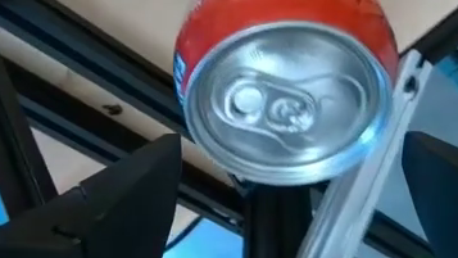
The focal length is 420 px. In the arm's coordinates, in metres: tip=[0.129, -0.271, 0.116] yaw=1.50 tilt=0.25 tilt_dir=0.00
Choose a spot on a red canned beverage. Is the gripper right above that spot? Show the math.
Red canned beverage: at (281, 66)
Going straight down, the gripper lands at: (294, 133)
Offset right in the image ≈ -0.005 m
Offset up in the image ≈ 0.022 m
Image right, in the arm's axes = (cos(yaw), sin(yaw)) = (cos(1.50), sin(1.50)) = (0.071, 0.997)
Image up, in the arm's axes = (-sin(yaw), cos(yaw)) = (-0.997, 0.071)
Move = offset right × image right + offset up × image up = -0.005 × (0.071, 0.997) + 0.022 × (-0.997, 0.071) = (-0.022, -0.003) m
Goal = tip + move = (0.129, -0.271) + (-0.022, -0.003) = (0.107, -0.274) m
Length of the move = √((-0.022)² + (-0.003)²) = 0.022 m
Lined up (within 0.02 m)? 0.022 ≥ 0.02, so no
